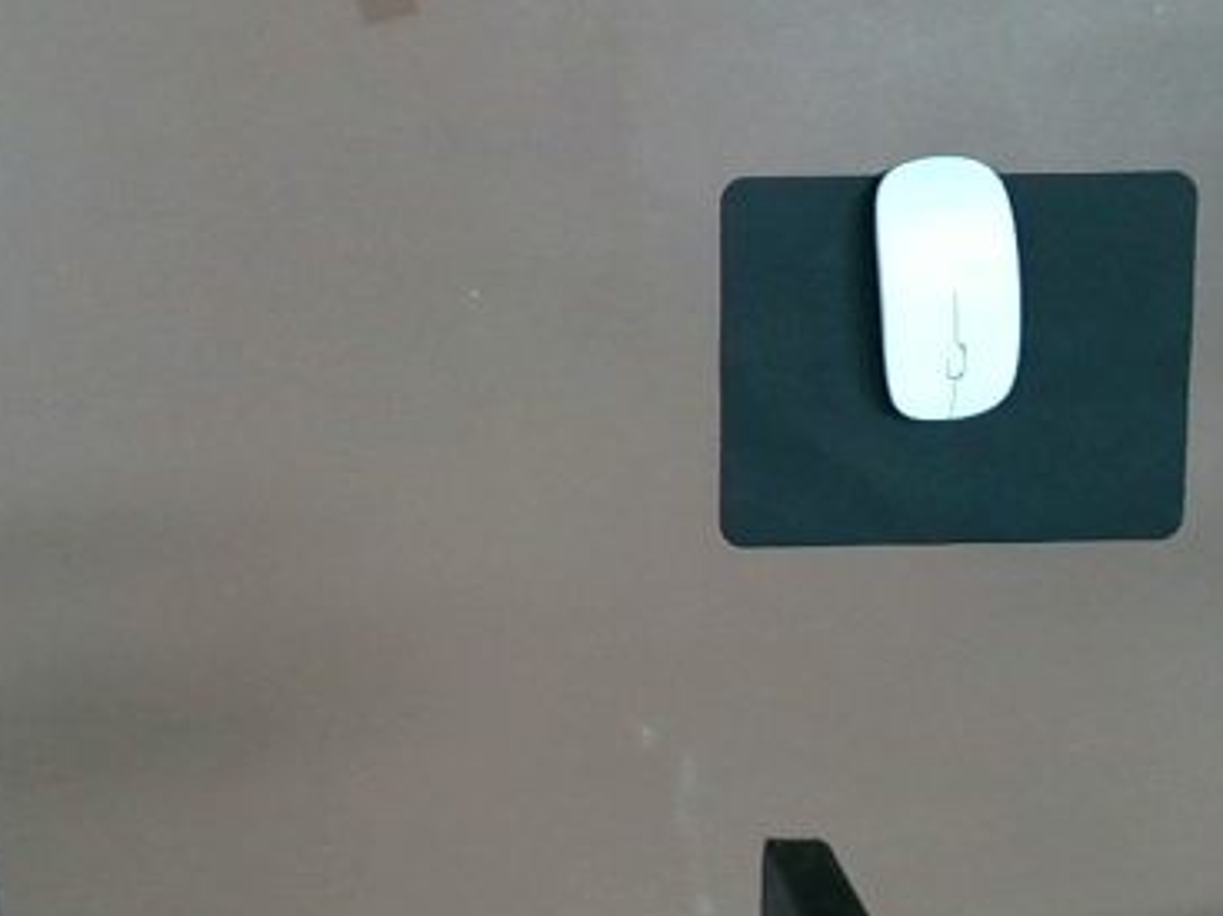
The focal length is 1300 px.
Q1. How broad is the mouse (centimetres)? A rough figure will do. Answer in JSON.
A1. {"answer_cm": 6}

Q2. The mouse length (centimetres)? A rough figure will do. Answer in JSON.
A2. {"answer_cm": 11}

